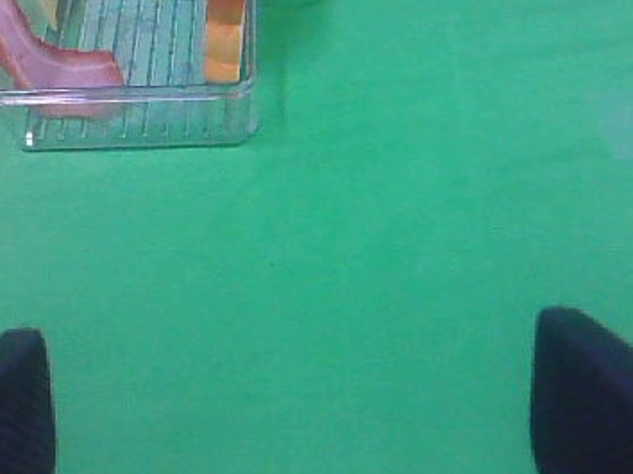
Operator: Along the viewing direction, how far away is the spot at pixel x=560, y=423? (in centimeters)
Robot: about 11.4cm
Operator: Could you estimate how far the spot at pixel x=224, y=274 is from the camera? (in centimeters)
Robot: about 41.7cm
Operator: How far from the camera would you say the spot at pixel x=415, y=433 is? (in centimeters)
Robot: about 37.4cm
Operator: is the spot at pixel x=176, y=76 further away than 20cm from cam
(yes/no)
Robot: yes
